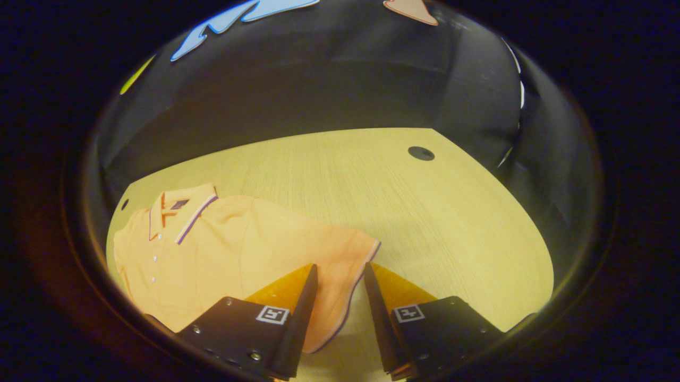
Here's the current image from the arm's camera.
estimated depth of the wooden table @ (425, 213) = 183 mm
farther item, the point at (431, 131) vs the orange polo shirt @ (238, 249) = the point at (431, 131)
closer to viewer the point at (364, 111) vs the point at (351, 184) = the point at (351, 184)
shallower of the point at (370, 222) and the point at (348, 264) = the point at (348, 264)
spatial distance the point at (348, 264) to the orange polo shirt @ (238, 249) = 117 mm
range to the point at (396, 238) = 161 mm
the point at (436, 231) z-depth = 164 mm
